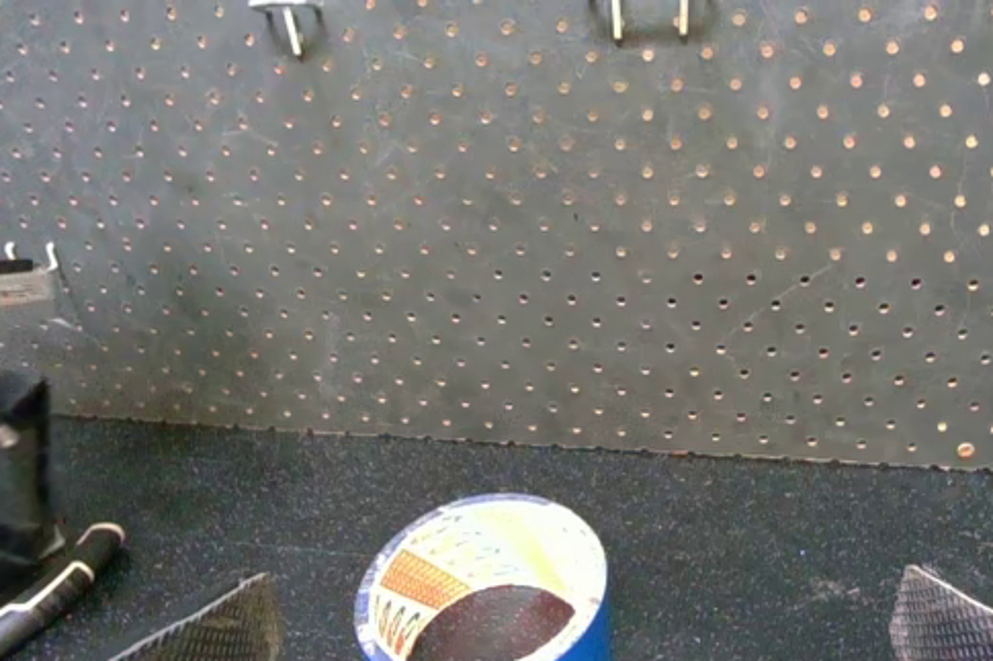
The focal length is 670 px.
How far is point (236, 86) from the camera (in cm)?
33.5
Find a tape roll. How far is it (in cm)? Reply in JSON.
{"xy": [488, 580], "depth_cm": 29.2}
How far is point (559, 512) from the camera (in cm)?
26.9
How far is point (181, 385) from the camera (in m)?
0.42
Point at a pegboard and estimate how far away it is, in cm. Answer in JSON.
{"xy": [838, 228], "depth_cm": 31.3}
